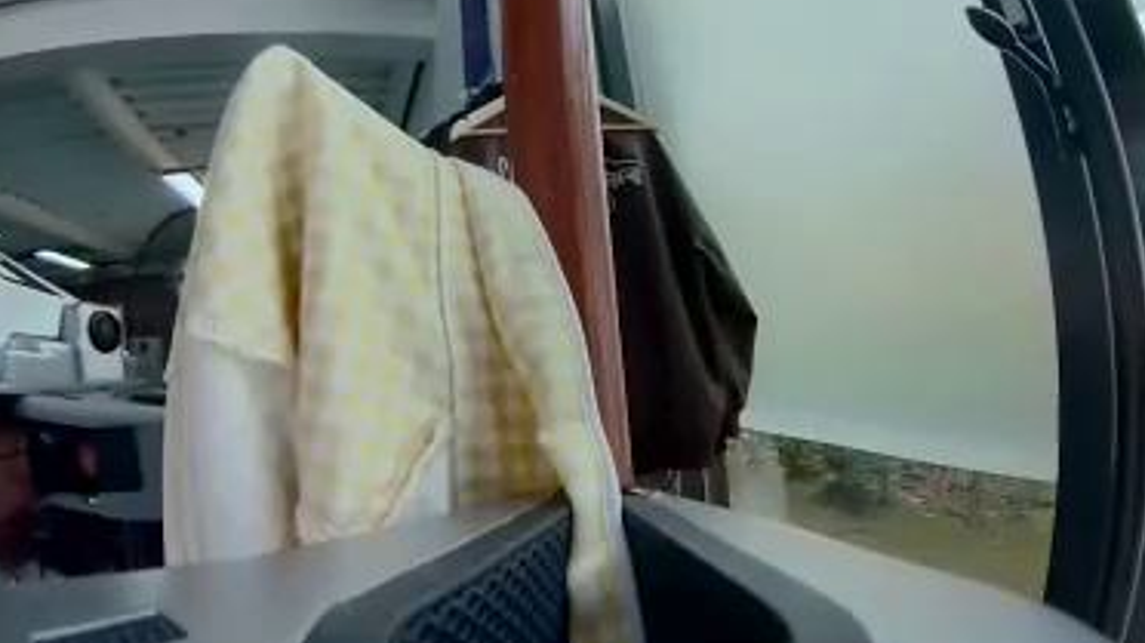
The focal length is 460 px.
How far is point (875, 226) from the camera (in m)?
0.733
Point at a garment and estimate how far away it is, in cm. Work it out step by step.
Pixel: (684, 309)
Edge pixels: (673, 165), (701, 468)
Span in the image = sqrt((701 - 673)^2 + (468 - 165)^2) = 304 px
Physical span ≈ 59.0 cm
Depth = focal length * physical span / span in the image = 460 * 59.0 / 304 = 89.3 cm
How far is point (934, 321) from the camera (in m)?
0.652
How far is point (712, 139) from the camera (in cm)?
105.9
